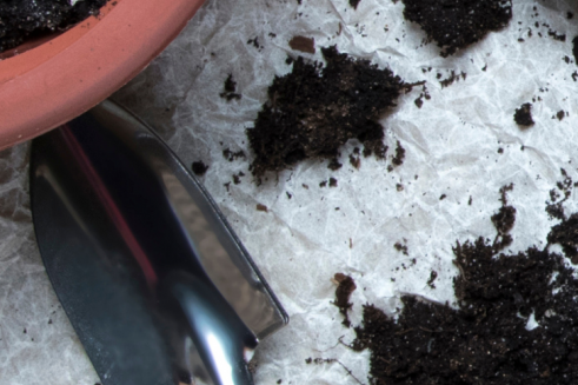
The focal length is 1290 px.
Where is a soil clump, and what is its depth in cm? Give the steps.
Location: (323, 111)
Edge pixels: (248, 146), (398, 77)
Span in the image = √((398 - 248)² + (146 - 77)²) = 165 px
Real span ≈ 4.4 cm
Depth = focal length × real span / span in the image = 1290 × 4.4 / 165 = 34.4 cm
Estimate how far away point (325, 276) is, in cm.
34.7
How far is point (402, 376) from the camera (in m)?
0.340
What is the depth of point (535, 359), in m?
0.334
